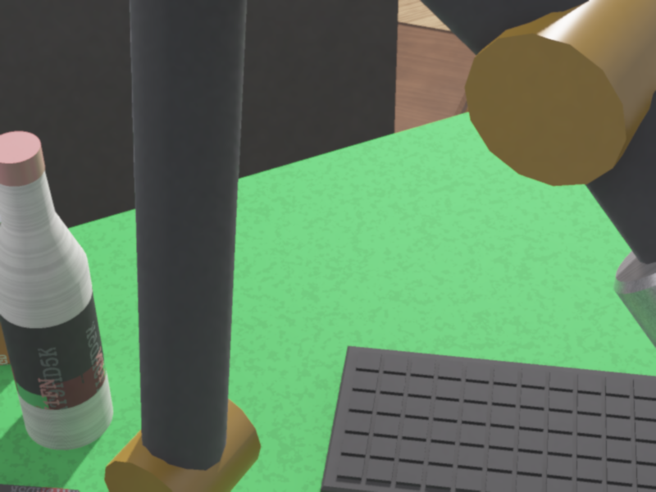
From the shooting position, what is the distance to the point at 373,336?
3.173 ft

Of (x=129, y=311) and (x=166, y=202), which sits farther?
(x=129, y=311)

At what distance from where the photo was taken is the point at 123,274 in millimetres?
1020

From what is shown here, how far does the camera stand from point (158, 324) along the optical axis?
622mm

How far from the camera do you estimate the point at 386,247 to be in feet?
3.415

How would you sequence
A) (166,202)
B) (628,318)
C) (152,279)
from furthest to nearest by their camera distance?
1. (628,318)
2. (152,279)
3. (166,202)

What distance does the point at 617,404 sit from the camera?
89.3 cm

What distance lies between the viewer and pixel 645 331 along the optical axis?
0.476 m

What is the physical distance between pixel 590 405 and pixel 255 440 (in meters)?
0.269

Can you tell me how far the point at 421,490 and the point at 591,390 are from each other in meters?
0.146

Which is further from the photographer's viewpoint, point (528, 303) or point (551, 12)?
point (528, 303)

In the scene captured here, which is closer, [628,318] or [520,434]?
[520,434]

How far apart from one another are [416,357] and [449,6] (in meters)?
0.506

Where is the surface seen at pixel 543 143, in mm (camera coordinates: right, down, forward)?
(74, -35, 457)

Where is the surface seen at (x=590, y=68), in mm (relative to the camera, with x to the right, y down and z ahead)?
(85, -57, 428)

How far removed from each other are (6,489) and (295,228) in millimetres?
324

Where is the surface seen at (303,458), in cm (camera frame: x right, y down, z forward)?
(-1.6, 14.1, 88.2)

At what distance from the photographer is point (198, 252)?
586mm

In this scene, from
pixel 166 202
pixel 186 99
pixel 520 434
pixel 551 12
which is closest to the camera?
pixel 551 12

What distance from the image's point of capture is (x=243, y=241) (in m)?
1.047

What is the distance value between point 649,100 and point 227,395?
0.313 metres

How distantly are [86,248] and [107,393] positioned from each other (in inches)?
7.23

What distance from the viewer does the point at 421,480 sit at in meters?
0.846
